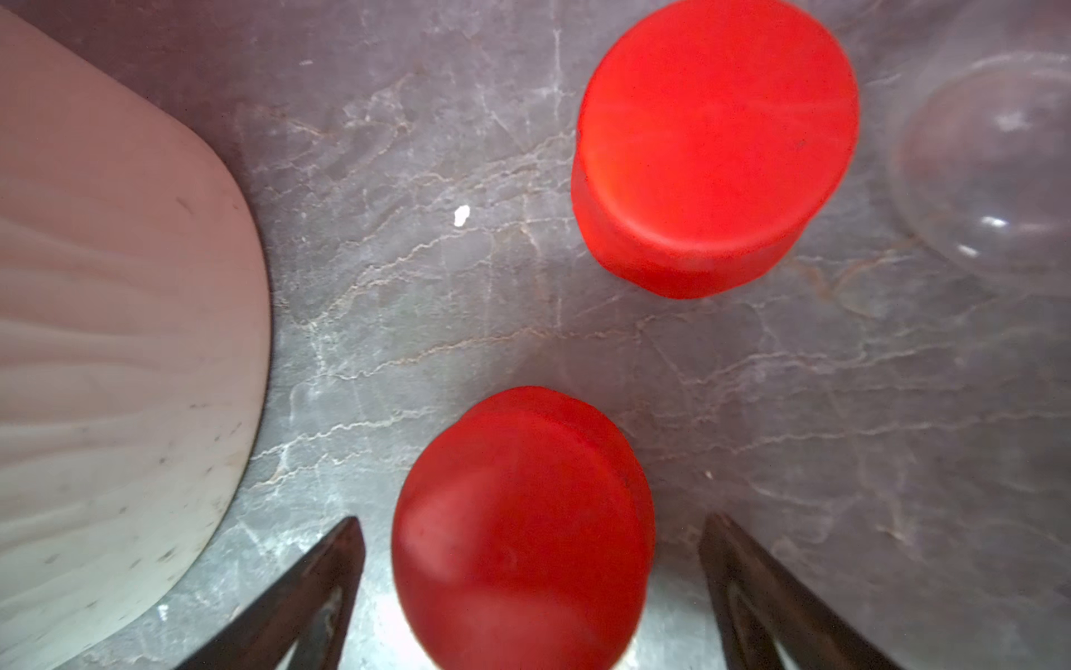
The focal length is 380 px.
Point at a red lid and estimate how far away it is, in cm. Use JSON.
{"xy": [719, 121], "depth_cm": 8.9}
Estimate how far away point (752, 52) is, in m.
0.089
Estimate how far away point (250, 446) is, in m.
0.141
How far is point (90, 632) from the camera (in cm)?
11.8
